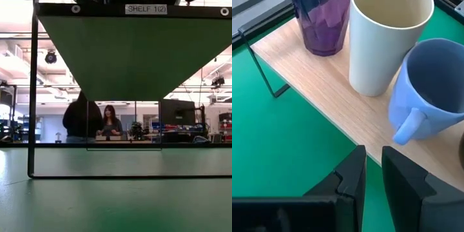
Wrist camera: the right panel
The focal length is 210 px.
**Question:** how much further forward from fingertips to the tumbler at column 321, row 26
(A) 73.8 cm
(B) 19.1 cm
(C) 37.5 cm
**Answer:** (B)

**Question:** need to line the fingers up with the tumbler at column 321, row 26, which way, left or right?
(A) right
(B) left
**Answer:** (B)

